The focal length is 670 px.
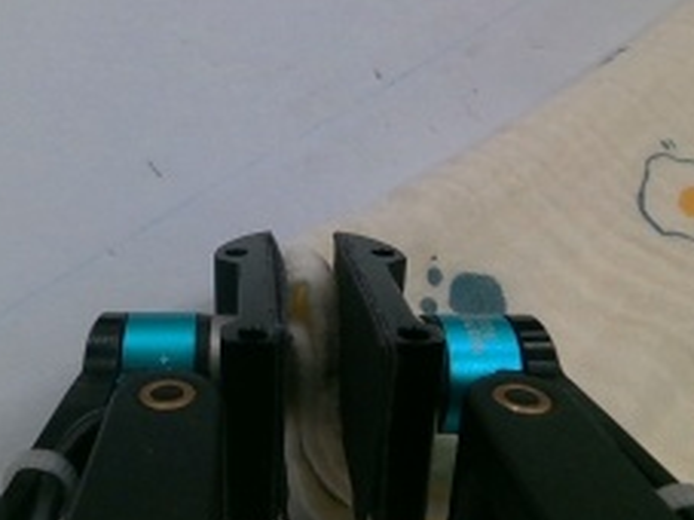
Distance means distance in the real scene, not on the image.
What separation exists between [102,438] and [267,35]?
0.14 metres

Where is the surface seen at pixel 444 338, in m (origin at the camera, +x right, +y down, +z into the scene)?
(0.011, 0.009, 0.083)

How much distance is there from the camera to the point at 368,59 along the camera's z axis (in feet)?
0.60

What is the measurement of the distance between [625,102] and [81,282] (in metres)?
0.12

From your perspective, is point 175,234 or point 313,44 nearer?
point 175,234

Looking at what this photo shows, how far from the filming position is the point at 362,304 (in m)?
0.09

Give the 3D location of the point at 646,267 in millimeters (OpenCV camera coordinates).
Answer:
(45, 1, 109)

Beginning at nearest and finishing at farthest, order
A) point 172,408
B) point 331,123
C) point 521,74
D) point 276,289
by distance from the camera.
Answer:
point 172,408, point 276,289, point 331,123, point 521,74

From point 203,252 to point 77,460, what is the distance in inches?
2.99

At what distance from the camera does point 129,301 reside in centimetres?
13.0

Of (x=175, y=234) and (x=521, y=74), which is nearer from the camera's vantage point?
(x=175, y=234)

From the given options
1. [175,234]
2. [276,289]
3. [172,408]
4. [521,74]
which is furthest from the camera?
[521,74]

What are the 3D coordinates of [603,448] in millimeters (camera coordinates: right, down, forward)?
(24, 18, 67)

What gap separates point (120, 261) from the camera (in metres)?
0.13

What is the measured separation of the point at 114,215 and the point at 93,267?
0.046ft

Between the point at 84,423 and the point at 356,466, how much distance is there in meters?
0.04

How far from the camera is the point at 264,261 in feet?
0.31

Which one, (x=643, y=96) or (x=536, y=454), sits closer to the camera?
(x=536, y=454)

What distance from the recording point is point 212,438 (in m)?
0.06

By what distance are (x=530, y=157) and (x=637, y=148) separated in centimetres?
2.1

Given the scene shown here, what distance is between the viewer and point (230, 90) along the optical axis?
0.17 m

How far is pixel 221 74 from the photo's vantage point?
0.553 ft

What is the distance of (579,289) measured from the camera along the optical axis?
0.11 meters
